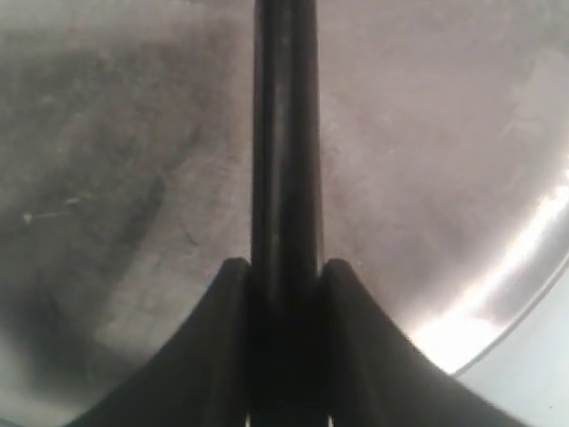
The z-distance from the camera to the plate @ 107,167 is 0.142 m.
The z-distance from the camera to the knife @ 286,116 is 0.111 m.
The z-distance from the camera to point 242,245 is 0.156 m.
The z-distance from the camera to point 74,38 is 0.134 m.
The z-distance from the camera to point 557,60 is 0.180 m.
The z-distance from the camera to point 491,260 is 0.188 m.
